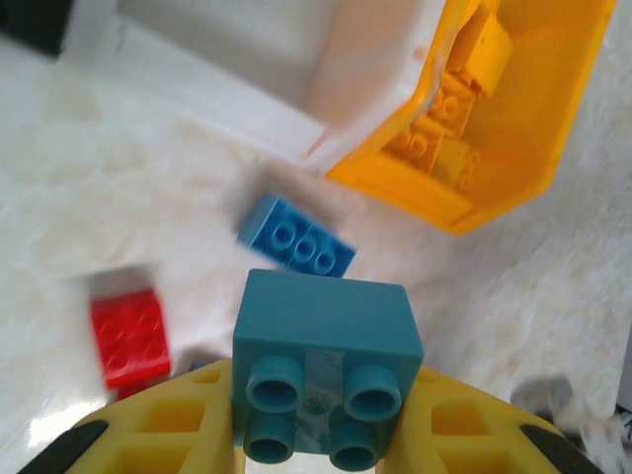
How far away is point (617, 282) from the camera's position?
484 mm

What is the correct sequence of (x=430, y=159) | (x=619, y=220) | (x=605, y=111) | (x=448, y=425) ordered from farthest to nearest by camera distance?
(x=619, y=220), (x=605, y=111), (x=430, y=159), (x=448, y=425)

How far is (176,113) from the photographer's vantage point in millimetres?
191

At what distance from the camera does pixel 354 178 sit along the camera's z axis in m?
0.209

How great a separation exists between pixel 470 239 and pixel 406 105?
0.626 feet

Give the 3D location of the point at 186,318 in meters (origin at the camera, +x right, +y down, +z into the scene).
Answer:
(-0.068, 0.043, 0.214)

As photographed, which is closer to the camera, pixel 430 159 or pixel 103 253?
pixel 103 253

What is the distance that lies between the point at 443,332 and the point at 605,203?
26.4cm

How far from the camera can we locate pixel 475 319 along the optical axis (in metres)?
0.349

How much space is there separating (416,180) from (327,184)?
0.177ft

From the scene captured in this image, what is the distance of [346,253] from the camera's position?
0.764ft

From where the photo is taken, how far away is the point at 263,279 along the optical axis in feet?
0.249

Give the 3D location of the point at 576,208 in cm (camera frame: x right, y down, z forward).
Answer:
(27.6, -3.3, 39.7)

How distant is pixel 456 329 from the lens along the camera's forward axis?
338mm

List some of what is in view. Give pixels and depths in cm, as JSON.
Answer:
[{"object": "loose blue brick", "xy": [296, 237], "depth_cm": 21.7}, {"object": "white bin", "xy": [247, 109], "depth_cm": 16.9}, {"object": "orange bin", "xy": [554, 128], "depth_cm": 22.7}, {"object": "square four-stud blue brick", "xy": [326, 331], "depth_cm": 6.6}, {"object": "red brick", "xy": [128, 337], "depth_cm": 18.1}]

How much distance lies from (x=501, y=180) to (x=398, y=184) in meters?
0.074

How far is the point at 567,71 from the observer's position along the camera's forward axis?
0.750 feet
